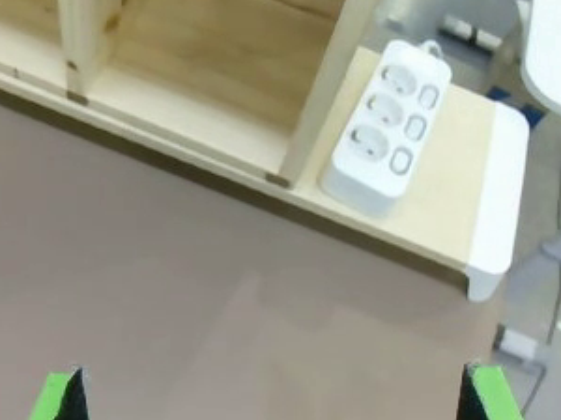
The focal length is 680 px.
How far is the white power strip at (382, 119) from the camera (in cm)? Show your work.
Physical size: about 7.0 cm
Opposite edges: (355, 107), (426, 140)
Size in the image = sqrt((426 - 355)^2 + (140 - 107)^2) = 78 px
Distance = focal length * physical size / size in the image = 680 * 7.0 / 78 = 61.0 cm
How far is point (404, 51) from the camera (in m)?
0.63
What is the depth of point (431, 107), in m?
0.61
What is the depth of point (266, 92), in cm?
60.3
